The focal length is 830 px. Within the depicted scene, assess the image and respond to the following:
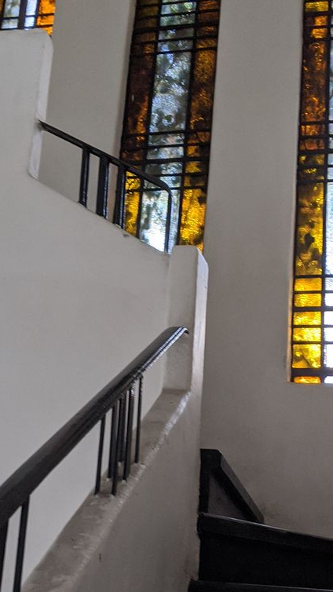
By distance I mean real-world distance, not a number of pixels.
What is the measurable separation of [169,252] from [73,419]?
2091mm

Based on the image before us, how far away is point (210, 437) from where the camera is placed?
190 inches

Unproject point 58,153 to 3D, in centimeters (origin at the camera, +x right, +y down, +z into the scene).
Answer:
(-73, -96, 566)

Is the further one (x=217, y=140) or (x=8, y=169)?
(x=217, y=140)

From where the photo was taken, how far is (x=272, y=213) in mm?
5230

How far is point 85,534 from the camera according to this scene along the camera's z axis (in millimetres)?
1848

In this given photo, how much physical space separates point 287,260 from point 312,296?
0.88ft

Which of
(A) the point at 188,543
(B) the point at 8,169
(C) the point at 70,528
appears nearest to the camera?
(C) the point at 70,528

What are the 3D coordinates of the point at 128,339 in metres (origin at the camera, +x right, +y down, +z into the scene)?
(-0.17, 0.19, 3.67)

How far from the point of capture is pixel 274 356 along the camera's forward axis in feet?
16.1

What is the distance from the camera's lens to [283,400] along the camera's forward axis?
480 cm

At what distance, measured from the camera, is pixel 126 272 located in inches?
148

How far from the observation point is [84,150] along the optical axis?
4003 mm

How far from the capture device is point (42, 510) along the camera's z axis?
3.54 meters

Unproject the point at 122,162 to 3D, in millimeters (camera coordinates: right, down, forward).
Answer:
(-214, -642, 4024)

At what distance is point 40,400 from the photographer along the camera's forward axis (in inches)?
145

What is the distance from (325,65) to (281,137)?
0.67 metres

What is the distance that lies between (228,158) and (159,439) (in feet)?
10.7

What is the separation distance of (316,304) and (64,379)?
1.95 m

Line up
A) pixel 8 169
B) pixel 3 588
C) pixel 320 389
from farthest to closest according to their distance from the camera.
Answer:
pixel 320 389
pixel 8 169
pixel 3 588

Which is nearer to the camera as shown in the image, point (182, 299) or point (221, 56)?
point (182, 299)

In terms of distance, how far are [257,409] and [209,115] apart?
6.97ft
